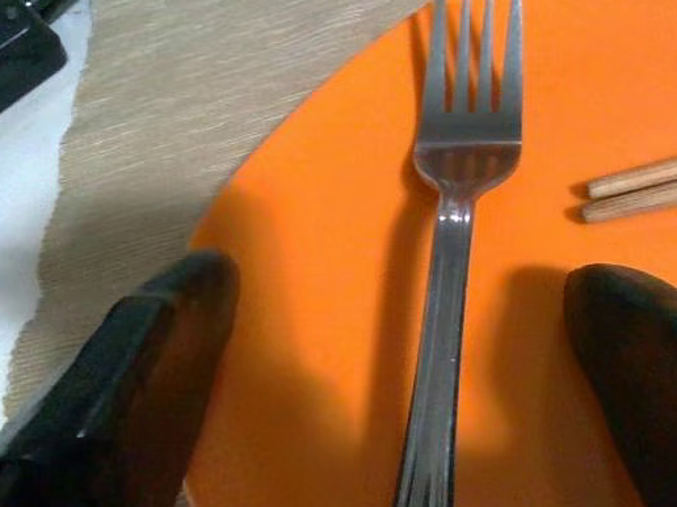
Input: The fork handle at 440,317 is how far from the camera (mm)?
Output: 97
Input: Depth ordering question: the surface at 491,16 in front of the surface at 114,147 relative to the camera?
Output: yes
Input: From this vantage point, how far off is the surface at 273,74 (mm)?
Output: 173
